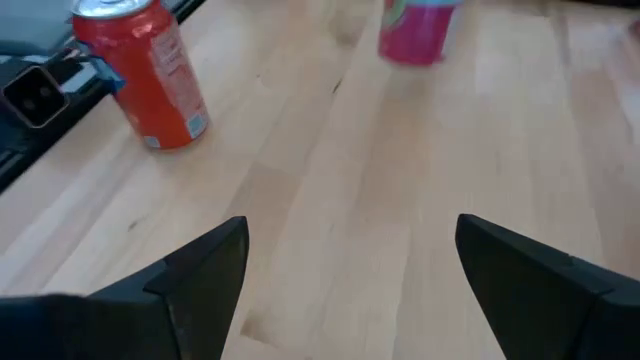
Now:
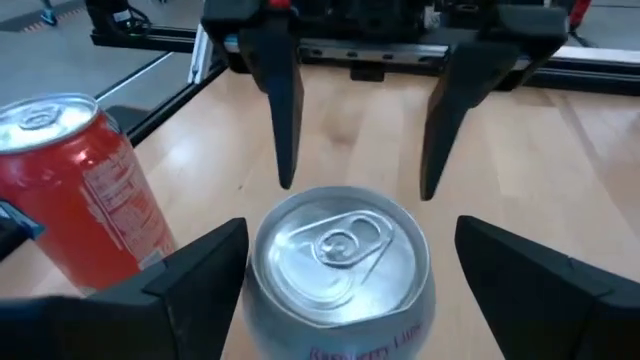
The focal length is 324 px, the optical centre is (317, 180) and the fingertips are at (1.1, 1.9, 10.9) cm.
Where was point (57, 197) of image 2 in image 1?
[133, 57]
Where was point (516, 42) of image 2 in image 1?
out of view
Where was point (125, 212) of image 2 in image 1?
[177, 76]
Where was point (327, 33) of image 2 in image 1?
out of view
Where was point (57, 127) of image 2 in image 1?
[128, 2]
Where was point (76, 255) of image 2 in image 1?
[144, 108]
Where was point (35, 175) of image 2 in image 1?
[117, 38]
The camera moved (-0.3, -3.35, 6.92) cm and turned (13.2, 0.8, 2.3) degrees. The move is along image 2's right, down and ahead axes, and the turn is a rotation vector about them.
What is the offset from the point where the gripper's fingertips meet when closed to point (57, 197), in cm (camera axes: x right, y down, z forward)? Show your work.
Match in image 1: (133, 57)
Lens distortion: small
Without the rotation = (133, 57) rotated by (-13.2, -0.8, -2.3) degrees = (134, 143)
Disparity in x = 134 - 57 = 77 px
Pixels from centre = 134 - 317 = -183 px
Depth = (focal length * move right - pixels from centre * move ahead) / disparity = (324 * (-0.3) - (-183) * 6.92) / 77 = (-97.2 - (-1266.36)) / 77 = 1169.16 / 77 = 15.2 cm
Right of the camera ≈ -12.4 cm
Down from the camera ≈ 0.8 cm
From the fingertips = (right, down, depth) - fingertips = (-12.4, 0.8, 15.2) - (1.1, 1.9, 10.9) = (-13.5, -1.1, 4.3) cm
Between the fingers? no
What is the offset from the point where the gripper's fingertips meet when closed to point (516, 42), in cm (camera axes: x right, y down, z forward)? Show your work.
Match in image 1: out of view, so can't triangulate
Depth ≈ 15.0 cm
Right of the camera ≈ 9.4 cm
Down from the camera ≈ -6.5 cm
From the fingertips = (right, down, depth) - fingertips = (9.4, -6.5, 15.0) - (1.1, 1.9, 10.9) = (8.3, -8.4, 4.1) cm
Between the fingers? no
